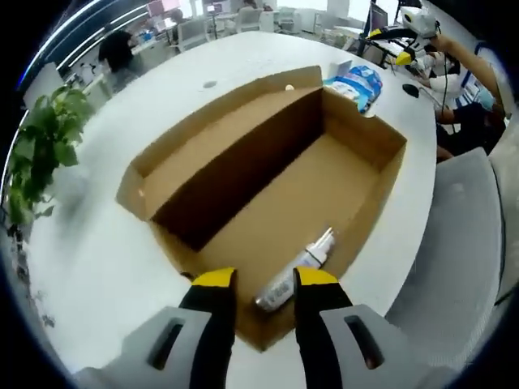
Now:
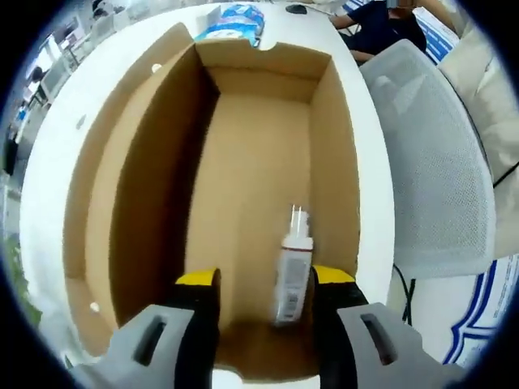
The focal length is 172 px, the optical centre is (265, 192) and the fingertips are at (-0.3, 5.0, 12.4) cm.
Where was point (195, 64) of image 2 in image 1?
[315, 103]
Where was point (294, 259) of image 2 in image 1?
[307, 262]
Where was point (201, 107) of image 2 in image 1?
[305, 135]
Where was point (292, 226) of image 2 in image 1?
[319, 240]
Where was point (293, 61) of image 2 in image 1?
[380, 134]
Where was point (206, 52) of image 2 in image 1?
[327, 98]
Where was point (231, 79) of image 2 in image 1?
[335, 126]
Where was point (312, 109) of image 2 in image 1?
[379, 177]
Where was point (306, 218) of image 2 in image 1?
[331, 242]
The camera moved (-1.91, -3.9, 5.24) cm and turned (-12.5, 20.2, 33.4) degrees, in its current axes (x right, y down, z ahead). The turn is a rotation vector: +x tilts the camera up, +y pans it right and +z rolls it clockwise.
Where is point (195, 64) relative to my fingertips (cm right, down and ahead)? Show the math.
Same point in image 1: (315, 103)
Lens distortion: too large to triangulate
Depth ≈ 14.0 cm
Right of the camera ≈ -7.8 cm
Down from the camera ≈ -14.4 cm
From the fingertips = (right, down, depth) - fingertips = (-7.8, -14.4, 14.0) - (-0.3, 5.0, 12.4) = (-7.5, -19.4, 1.6) cm
If I closed now, would that point be between the fingertips? no
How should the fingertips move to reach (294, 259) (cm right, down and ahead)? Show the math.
Same point in image 1: (307, 262)
Lens distortion: small
With the camera's turn undone = (307, 262) rotated by (12.5, -20.2, -33.4) degrees = (266, 206)
Parallax in y = 206 - 259 = -53 px
Pixels from centre = 206 - 192 = 14 px
Depth = (focal length * move down - pixels from centre * move ahead) / parallax = (172 * (-3.9) - 14 * 5.24) / (-53) = (-670.8 - 73.36) / (-53) = -744.16 / (-53) = 14.0 cm
Right of the camera ≈ 2.5 cm
Down from the camera ≈ 5.8 cm
From the fingertips = (right, down, depth) - fingertips = (2.5, 5.8, 14.0) - (-0.3, 5.0, 12.4) = (2.8, 0.8, 1.6) cm
If I closed now, would that point be between the fingertips? no
